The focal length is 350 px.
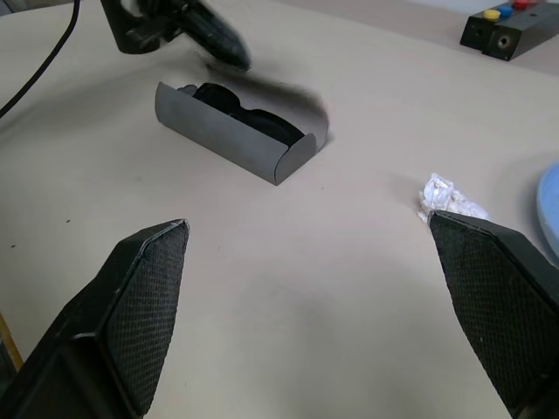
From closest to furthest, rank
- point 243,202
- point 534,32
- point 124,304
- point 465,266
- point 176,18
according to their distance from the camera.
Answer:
point 124,304 → point 465,266 → point 243,202 → point 176,18 → point 534,32

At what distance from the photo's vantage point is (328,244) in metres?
0.226

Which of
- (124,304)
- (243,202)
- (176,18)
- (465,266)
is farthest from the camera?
(176,18)

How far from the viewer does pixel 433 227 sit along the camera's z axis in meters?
0.100

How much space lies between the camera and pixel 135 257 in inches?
2.73

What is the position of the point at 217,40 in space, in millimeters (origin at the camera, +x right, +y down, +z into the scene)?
(-58, -169, 344)

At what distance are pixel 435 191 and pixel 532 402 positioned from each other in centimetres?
20.0

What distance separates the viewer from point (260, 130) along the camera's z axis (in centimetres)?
28.7

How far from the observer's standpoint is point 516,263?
65mm

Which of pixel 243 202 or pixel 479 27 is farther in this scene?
pixel 479 27

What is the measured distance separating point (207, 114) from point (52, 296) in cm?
17.9

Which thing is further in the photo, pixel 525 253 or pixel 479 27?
pixel 479 27

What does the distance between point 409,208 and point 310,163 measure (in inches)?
3.49

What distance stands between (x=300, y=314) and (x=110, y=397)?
0.448 feet

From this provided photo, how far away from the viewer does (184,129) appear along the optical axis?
322 millimetres

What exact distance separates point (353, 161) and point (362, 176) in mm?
20

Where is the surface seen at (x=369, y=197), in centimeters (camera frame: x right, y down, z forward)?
(7.0, -0.8, 26.1)

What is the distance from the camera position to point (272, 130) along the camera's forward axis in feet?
0.939

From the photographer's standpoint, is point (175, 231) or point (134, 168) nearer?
point (175, 231)

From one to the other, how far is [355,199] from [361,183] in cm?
2.0

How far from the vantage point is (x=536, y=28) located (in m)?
0.472

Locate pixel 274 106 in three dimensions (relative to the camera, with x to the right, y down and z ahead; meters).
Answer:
(-0.001, -0.100, 0.338)

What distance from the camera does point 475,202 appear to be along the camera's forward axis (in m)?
0.253
